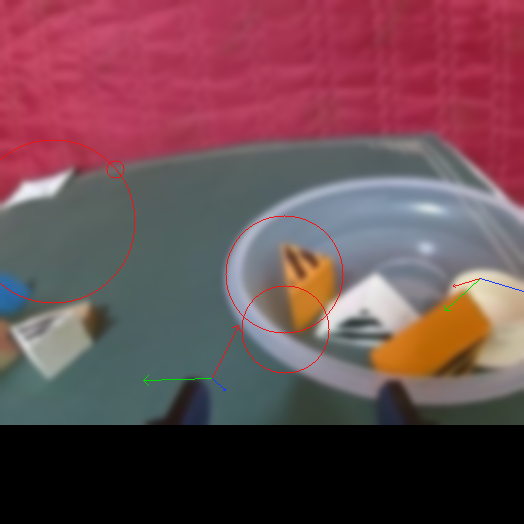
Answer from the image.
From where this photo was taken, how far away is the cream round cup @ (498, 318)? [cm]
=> 16.4
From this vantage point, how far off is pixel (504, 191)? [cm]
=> 58.5
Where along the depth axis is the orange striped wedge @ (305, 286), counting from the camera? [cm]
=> 20.6
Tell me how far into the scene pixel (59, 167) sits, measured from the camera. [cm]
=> 67.2
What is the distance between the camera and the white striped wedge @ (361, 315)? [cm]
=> 18.1
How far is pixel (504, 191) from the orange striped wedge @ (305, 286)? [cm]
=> 56.6
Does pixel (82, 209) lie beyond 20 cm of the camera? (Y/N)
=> Y
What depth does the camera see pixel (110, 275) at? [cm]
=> 30.7
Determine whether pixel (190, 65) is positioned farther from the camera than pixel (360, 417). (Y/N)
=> Y
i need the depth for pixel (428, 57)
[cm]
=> 53.4
